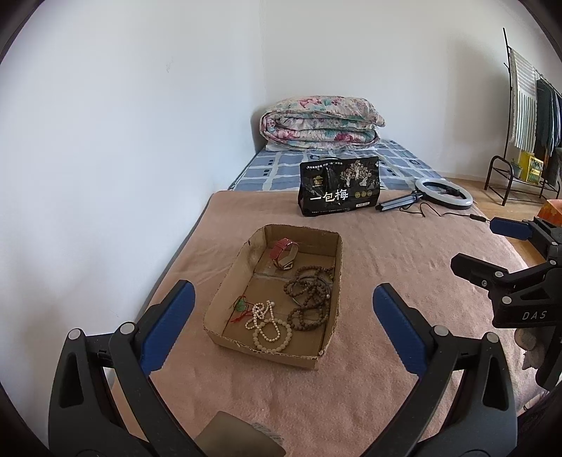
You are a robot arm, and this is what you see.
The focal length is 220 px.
Using depth, how far is the folded floral quilt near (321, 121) from the black printed bag near (339, 186) (cm)? Format: JSON
Answer:
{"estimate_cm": 74.8}
What's the minimum gripper opening that fits around the black printed bag (cm)? Format: JSON
Answer:
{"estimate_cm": 14.8}
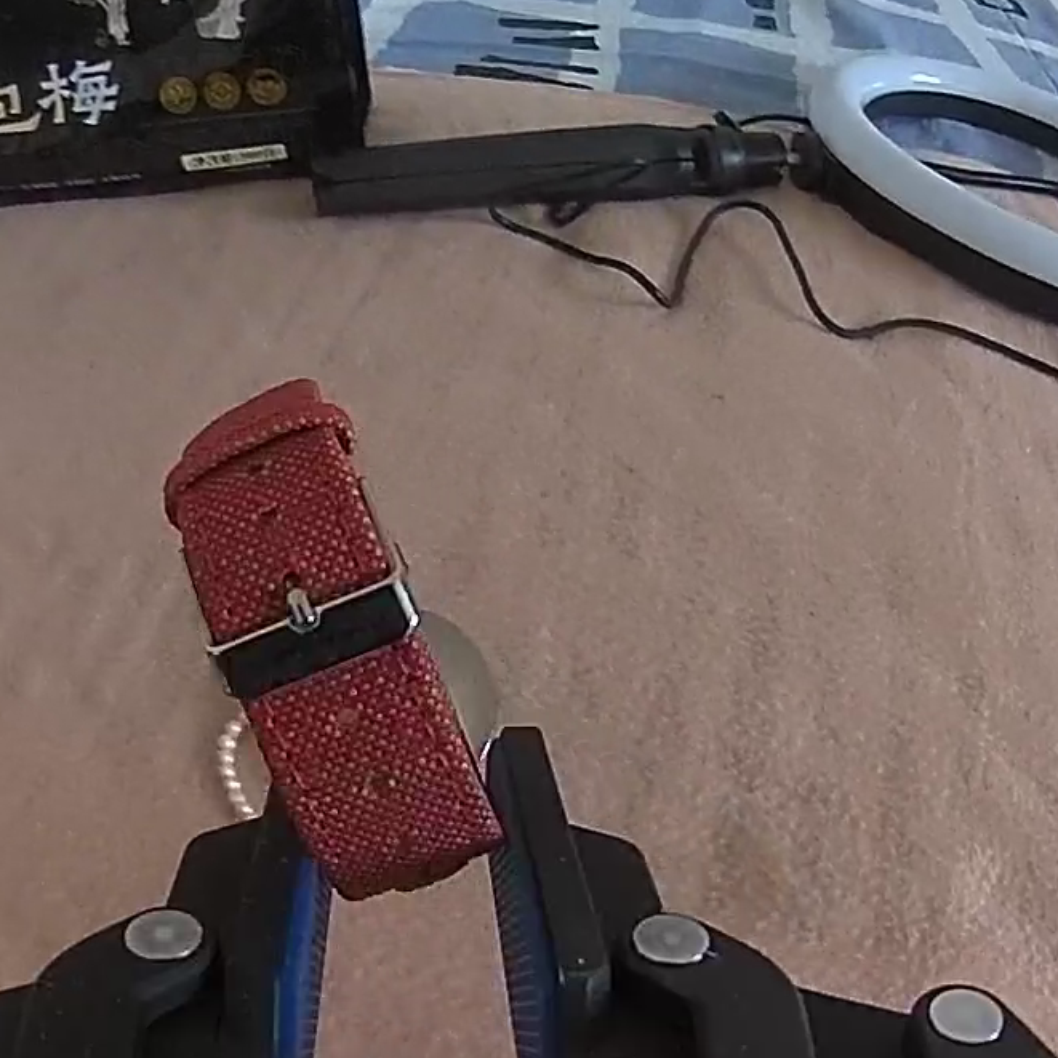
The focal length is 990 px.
What's the minimum gripper opening that fits around the red watch (cm)? Format: JSON
Answer:
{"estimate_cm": 1.9}
